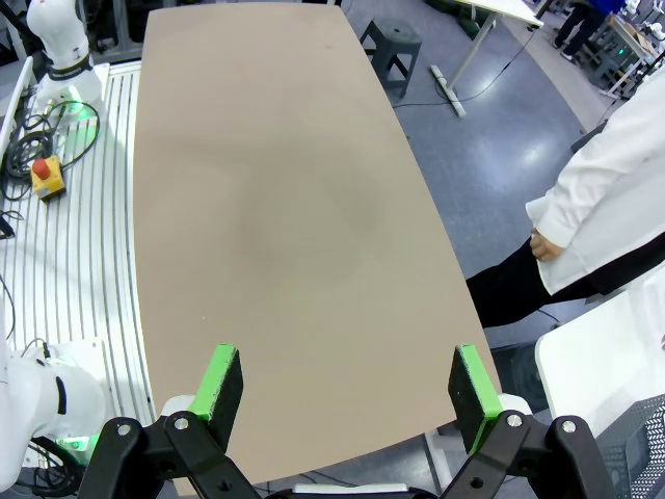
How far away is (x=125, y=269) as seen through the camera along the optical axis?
27.69 inches

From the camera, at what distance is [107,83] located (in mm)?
874

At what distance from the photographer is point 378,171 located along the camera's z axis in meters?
0.776

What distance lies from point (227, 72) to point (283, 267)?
0.512 metres

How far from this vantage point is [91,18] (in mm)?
1639

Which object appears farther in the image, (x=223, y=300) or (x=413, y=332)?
(x=413, y=332)

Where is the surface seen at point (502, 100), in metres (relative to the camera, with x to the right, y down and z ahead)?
(1.322, -1.234, 2.565)

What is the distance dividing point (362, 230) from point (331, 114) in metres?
0.295

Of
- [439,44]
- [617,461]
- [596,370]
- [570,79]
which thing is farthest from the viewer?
[570,79]

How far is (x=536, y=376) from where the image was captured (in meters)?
1.195

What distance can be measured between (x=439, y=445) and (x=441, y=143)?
167.4cm

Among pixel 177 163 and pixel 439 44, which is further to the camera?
pixel 439 44

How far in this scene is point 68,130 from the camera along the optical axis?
784 millimetres

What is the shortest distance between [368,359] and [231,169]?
1.417 ft

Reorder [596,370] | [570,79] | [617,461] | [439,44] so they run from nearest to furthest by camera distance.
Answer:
[617,461] < [596,370] < [439,44] < [570,79]

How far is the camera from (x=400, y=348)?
632 mm

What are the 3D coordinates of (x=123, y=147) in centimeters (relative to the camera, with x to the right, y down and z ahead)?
(-52.7, -27.7, 81.0)

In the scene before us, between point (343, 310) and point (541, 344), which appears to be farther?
point (541, 344)

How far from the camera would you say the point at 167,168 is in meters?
0.661

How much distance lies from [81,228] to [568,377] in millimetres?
1145

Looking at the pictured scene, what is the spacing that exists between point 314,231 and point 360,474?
3.720 ft

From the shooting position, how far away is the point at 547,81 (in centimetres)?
297.5

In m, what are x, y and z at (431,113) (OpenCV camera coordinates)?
(0.632, -0.929, 2.251)
